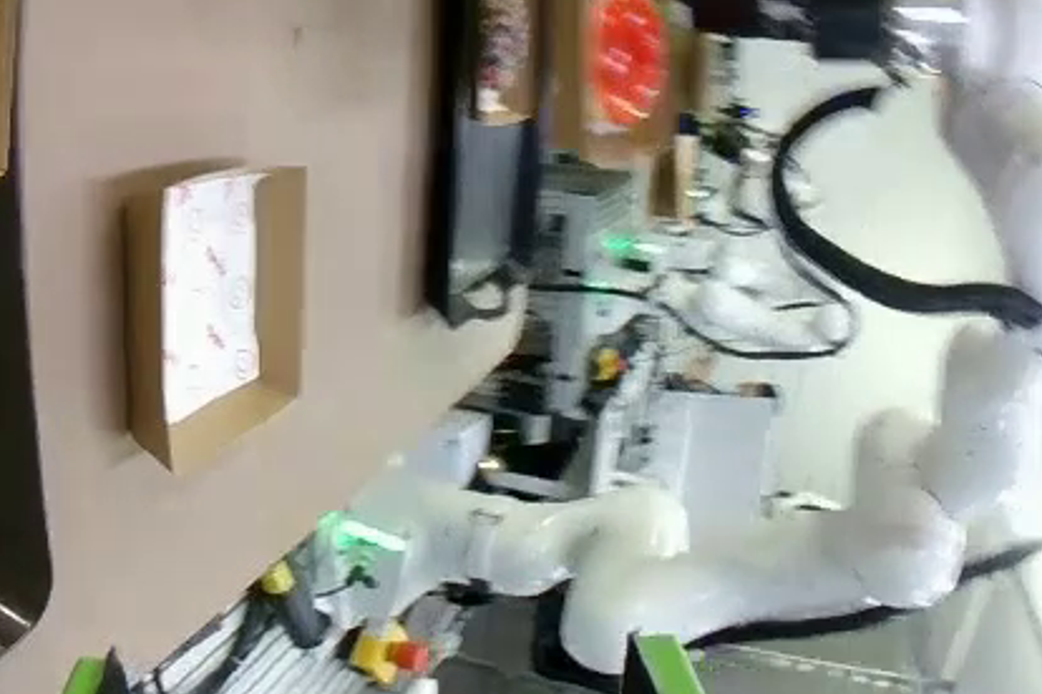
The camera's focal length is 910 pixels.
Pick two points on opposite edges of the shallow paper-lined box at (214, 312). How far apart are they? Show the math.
Actual size ≈ 15.5 cm
Edge pixels: (212, 459), (216, 172)
Size in pixels = sqrt((216 - 212)^2 + (459 - 172)^2) = 287 px
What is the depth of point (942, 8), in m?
0.470
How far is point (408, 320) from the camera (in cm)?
79.6
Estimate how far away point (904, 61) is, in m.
0.504
